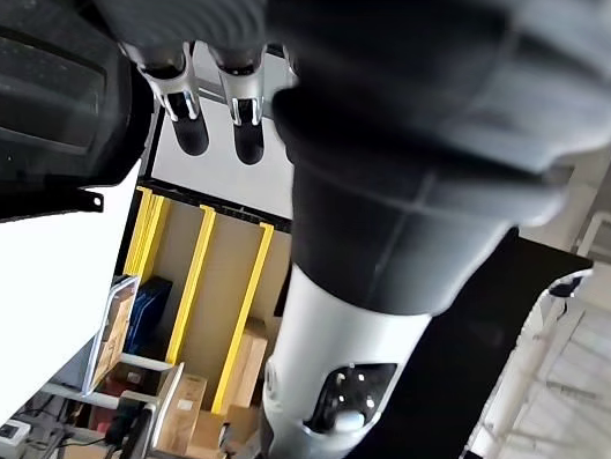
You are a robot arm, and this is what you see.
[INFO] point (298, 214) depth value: 3 inches
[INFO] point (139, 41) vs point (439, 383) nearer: point (139, 41)
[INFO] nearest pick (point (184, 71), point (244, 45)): point (244, 45)
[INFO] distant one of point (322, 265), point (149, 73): point (149, 73)
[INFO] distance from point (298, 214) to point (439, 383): 3 inches
